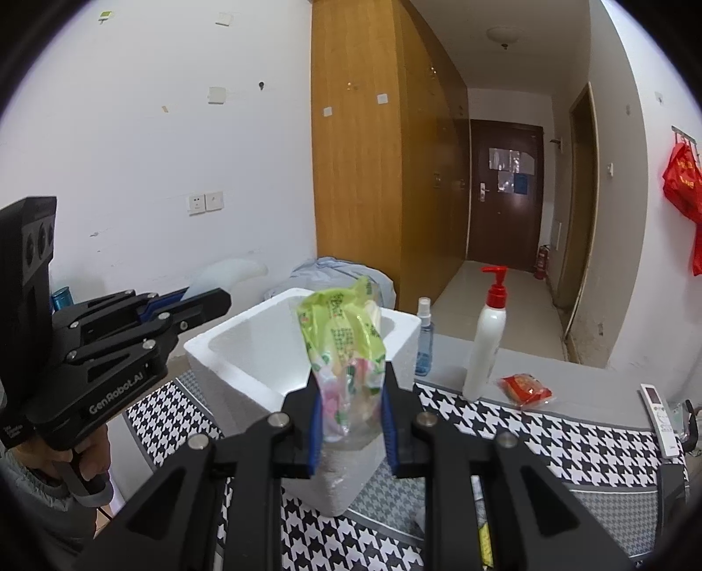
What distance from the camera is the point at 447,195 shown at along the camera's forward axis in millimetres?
2188

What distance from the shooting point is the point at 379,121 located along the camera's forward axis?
1215 mm

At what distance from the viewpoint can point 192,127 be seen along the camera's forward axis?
839mm

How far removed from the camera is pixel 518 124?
98.29 inches

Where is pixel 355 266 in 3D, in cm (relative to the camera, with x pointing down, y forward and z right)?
(-19.1, 160.0, 2.5)

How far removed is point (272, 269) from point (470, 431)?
1355 mm

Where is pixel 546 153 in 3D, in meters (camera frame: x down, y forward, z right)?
(-1.903, 2.434, 2.560)

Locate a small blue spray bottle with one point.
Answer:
[424, 334]

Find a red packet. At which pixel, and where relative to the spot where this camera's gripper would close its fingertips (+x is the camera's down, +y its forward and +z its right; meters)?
[524,389], offset (0.102, 0.205, 0.265)

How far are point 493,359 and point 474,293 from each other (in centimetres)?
249.2

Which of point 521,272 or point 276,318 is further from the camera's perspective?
point 521,272

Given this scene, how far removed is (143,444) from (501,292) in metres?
0.553

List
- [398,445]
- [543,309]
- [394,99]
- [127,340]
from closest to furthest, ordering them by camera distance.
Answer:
[398,445] → [127,340] → [394,99] → [543,309]

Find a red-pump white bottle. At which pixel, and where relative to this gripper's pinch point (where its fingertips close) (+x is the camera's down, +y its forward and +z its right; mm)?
(487, 343), offset (22, 188, 177)

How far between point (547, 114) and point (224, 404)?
4.194 m

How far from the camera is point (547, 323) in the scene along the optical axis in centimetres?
195.0

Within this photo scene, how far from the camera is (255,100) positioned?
104.2 centimetres

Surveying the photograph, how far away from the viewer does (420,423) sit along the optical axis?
77mm

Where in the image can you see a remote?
(660, 413)

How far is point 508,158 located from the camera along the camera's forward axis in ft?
9.114

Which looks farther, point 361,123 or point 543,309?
point 543,309

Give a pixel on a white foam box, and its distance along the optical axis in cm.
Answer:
(246, 347), 28.2 cm
